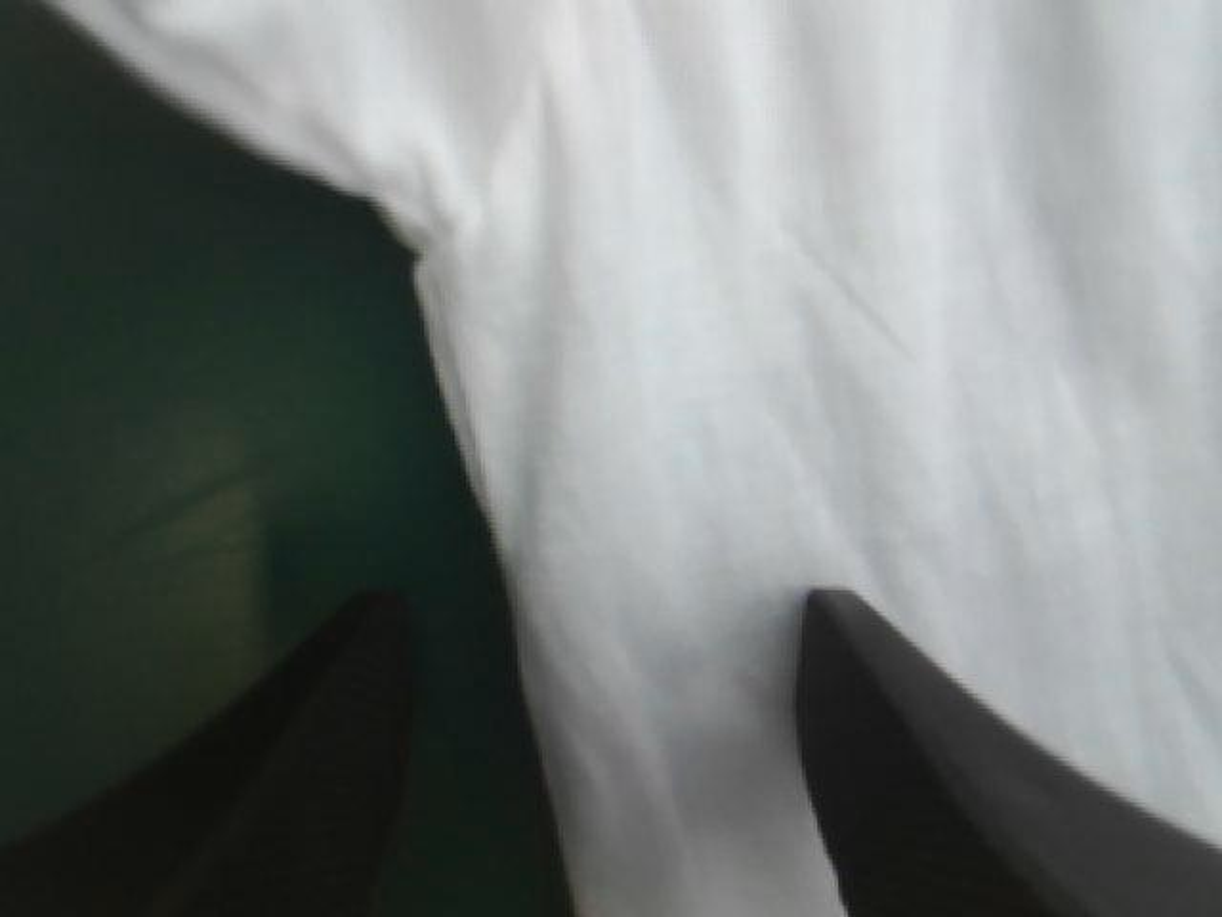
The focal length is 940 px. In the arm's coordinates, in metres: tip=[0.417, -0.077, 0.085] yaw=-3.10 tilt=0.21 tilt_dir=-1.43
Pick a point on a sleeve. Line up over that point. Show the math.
Sleeve: at (388, 100)
Where the gripper would land: (615, 659)
Error right in the image ≈ -0.023 m
Error up in the image ≈ 0.068 m
Image right, in the arm's axes = (cos(yaw), sin(yaw)) = (cos(-3.10), sin(-3.10)) = (-0.999, -0.042)
Image up, in the arm's axes = (-sin(yaw), cos(yaw)) = (0.042, -0.999)
Move = error right * image right + error up * image up = -0.023 * (-0.999, -0.042) + 0.068 * (0.042, -0.999) = (0.026, -0.067) m
Target = tip + move = (0.417, -0.077) + (0.026, -0.067) = (0.443, -0.144) m
Distance to move = sqrt(0.026^2 + (-0.067)^2) = 0.072 m
Lined up to begin with (within 0.02 m)? 0.072 >= 0.02, so no
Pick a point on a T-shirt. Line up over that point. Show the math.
T-shirt: at (812, 291)
Where the gripper would land: (615, 659)
Error right in the image ≈ 0.024 m
Error up in the image ≈ 0.046 m
Image right, in the arm's axes = (cos(yaw), sin(yaw)) = (cos(-3.10), sin(-3.10)) = (-0.999, -0.042)
Image up, in the arm's axes = (-sin(yaw), cos(yaw)) = (0.042, -0.999)
Move = error right * image right + error up * image up = 0.024 * (-0.999, -0.042) + 0.046 * (0.042, -0.999) = (-0.022, -0.047) m
Target = tip + move = (0.417, -0.077) + (-0.022, -0.047) = (0.395, -0.124) m
Distance to move = sqrt((-0.022)^2 + (-0.047)^2) = 0.052 m
Lined up to begin with (within 0.02 m)? 0.052 >= 0.02, so no
